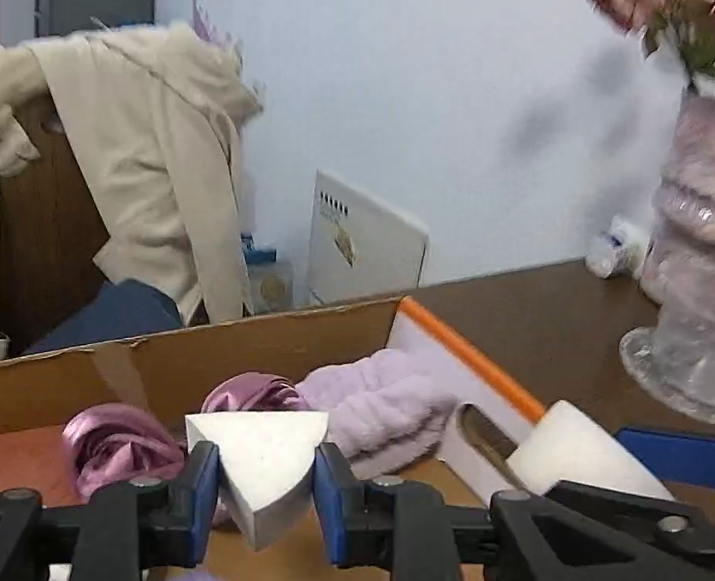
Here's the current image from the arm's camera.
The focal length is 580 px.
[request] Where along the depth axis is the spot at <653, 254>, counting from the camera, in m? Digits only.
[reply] 0.621
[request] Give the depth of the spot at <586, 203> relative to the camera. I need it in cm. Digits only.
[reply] 81.0
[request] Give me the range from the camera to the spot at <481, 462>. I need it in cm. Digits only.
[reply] 31.4
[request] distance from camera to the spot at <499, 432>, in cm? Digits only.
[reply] 30.5
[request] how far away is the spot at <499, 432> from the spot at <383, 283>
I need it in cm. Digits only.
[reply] 96.4
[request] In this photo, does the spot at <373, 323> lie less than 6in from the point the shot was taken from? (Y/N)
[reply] N
